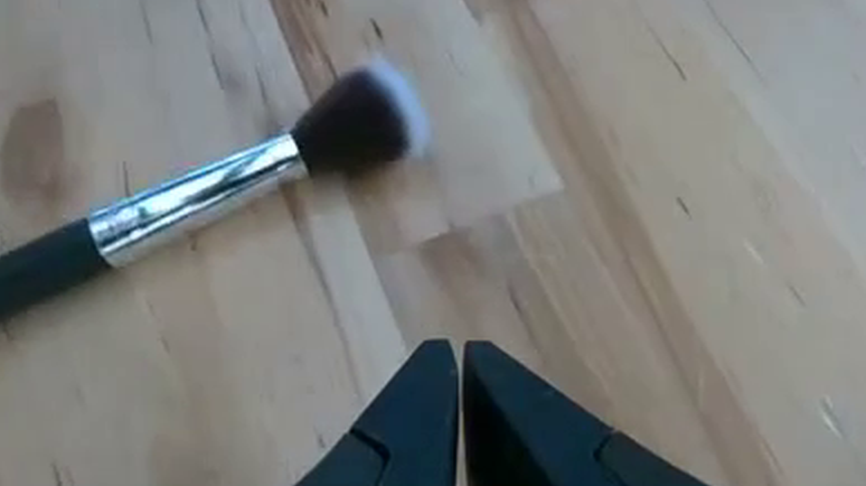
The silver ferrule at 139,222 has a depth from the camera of 14.9 cm.
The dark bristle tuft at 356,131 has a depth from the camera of 15.1 cm.
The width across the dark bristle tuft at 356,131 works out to 2.6 cm.
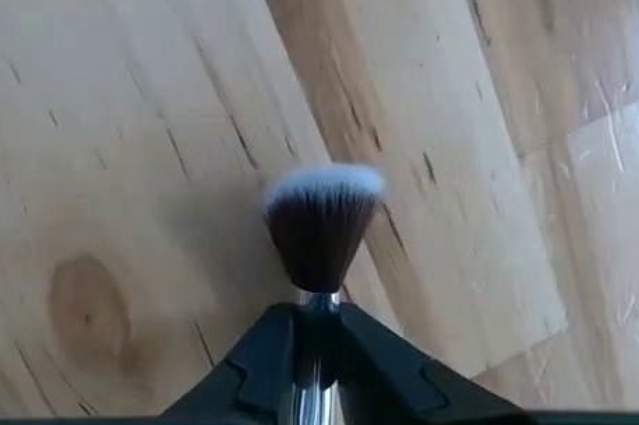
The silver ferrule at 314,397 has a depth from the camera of 8.9 cm.
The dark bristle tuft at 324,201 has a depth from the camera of 8.2 cm.
